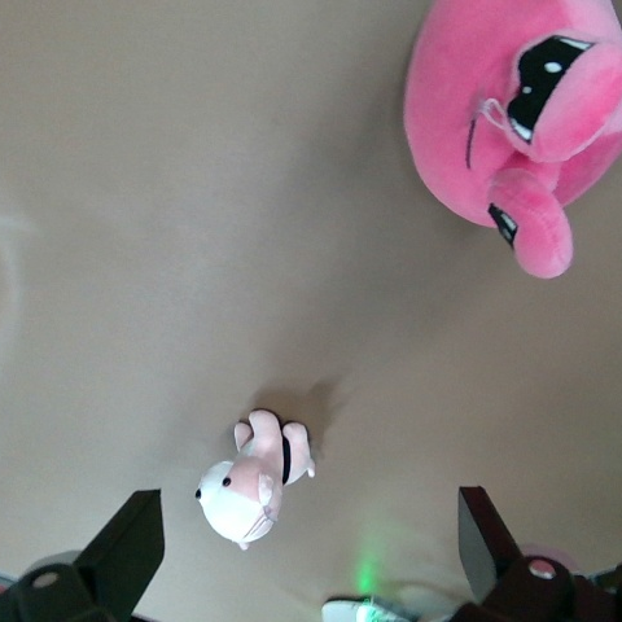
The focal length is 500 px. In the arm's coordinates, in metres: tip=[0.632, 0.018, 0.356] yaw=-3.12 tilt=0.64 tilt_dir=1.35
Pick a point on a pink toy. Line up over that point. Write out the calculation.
Pink toy: at (520, 100)
Spot straight below the gripper: (398, 103)
Offset right in the image ≈ 0.069 m
Offset up in the image ≈ 0.067 m
Image right, in the arm's axes = (cos(yaw), sin(yaw)) = (cos(-3.12), sin(-3.12)) = (-1.000, -0.022)
Image up, in the arm's axes = (-sin(yaw), cos(yaw)) = (0.022, -1.000)
Move = offset right × image right + offset up × image up = 0.069 × (-1.000, -0.022) + 0.067 × (0.022, -1.000) = (-0.068, -0.069) m
New position = tip + move = (0.632, 0.018) + (-0.068, -0.069) = (0.564, -0.051) m
Distance to move = √((-0.068)² + (-0.069)²) = 0.097 m
Already lined up (within 0.02 m)? 0.097 ≥ 0.02, so no
